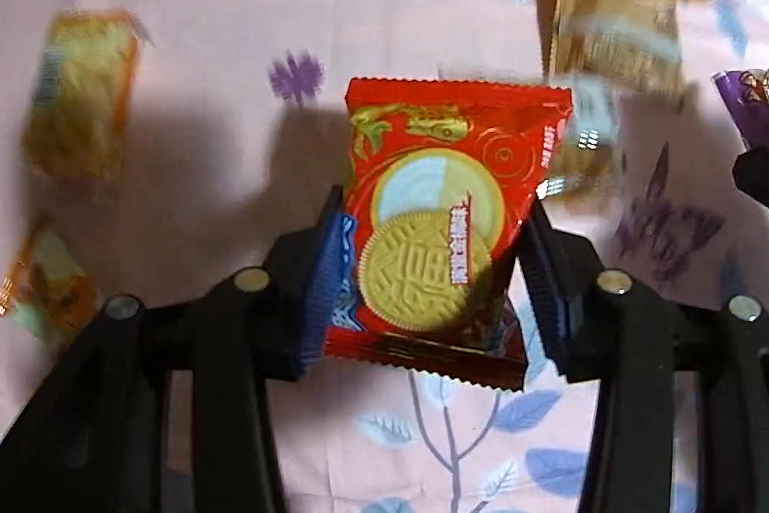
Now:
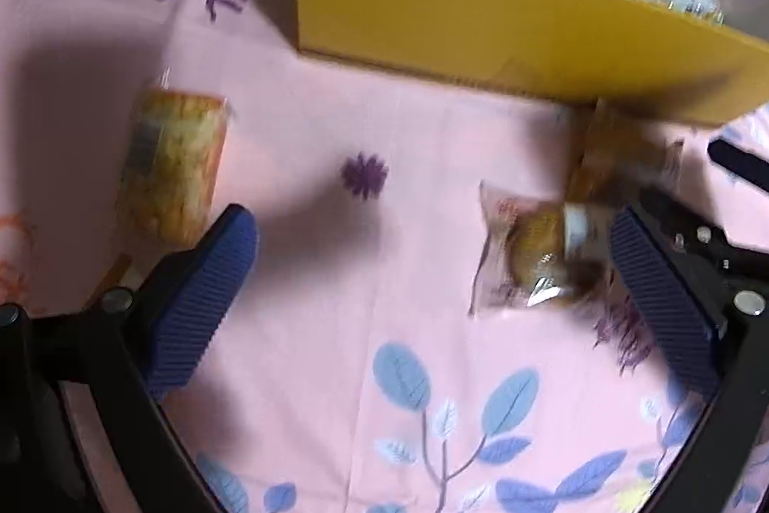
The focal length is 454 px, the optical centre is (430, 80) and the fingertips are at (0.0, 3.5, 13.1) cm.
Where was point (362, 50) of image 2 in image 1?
out of view
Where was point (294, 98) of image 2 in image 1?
[213, 10]
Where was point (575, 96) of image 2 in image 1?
out of view
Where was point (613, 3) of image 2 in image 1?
out of view
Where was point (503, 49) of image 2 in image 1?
out of view
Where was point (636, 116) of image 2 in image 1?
out of view
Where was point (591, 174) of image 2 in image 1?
[572, 40]
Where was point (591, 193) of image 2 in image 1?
[577, 61]
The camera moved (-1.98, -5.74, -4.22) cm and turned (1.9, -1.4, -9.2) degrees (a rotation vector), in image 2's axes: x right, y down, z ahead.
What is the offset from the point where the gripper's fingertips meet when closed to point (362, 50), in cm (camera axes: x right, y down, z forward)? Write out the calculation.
Match in image 1: out of view, so can't triangulate
Depth by eye ≈ 25.2 cm
Right of the camera = (x − centre x) × depth ÷ focal length = (362 − 430) × 25.2 ÷ 454 = -3.8 cm
Down from the camera = (y − centre y) × depth ÷ focal length = (50 − 80) × 25.2 ÷ 454 = -1.7 cm
Offset = (right, down, depth) − fingertips = (-3.8, -1.7, 25.2) − (0.0, 3.5, 13.1) = (-3.8, -5.2, 12.1) cm
Would closing now pinch that exact spot? no
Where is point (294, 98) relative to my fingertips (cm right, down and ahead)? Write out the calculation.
Match in image 1: (213, 10)
Lens distortion: too large to triangulate
Depth by eye ≈ 25.8 cm
Right of the camera ≈ -8.0 cm
Down from the camera ≈ 1.0 cm
Offset = (right, down, depth) − fingertips = (-8.0, 1.0, 25.8) − (0.0, 3.5, 13.1) = (-8.0, -2.5, 12.7) cm
Would closing now pinch that exact spot? no
